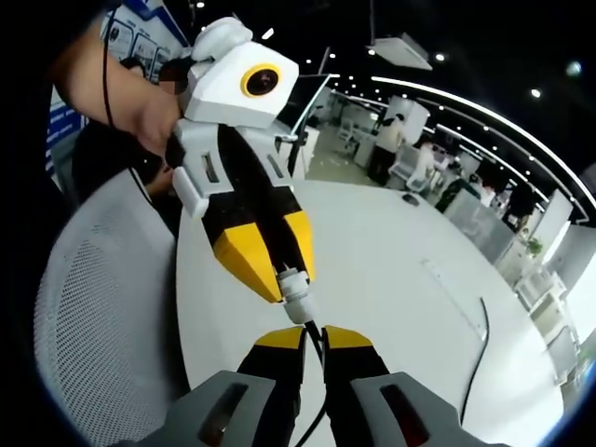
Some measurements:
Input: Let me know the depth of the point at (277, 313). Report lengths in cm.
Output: 27.4
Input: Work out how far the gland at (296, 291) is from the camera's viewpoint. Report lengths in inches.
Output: 4.3
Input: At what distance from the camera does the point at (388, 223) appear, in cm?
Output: 61.4
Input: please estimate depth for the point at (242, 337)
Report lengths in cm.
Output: 22.7
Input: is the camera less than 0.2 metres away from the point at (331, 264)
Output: no
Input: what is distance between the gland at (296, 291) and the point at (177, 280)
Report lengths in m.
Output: 0.251
